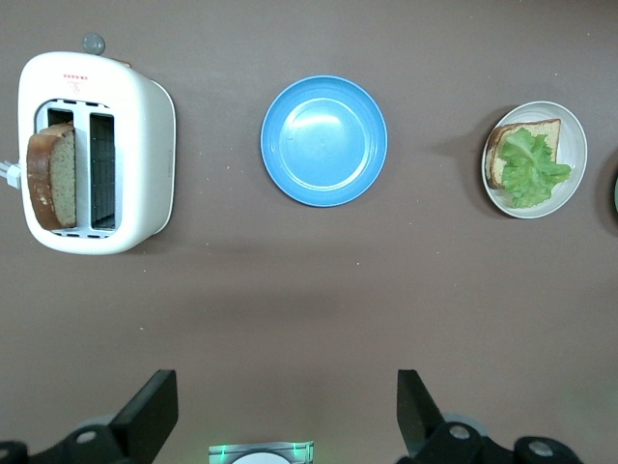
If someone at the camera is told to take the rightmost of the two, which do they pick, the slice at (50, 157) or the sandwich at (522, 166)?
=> the sandwich
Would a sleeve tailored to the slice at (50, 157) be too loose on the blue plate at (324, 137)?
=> no
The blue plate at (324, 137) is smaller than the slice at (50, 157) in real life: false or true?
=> false
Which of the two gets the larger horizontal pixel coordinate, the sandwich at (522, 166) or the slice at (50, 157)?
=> the sandwich
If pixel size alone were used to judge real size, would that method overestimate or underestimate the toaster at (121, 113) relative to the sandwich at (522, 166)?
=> overestimate
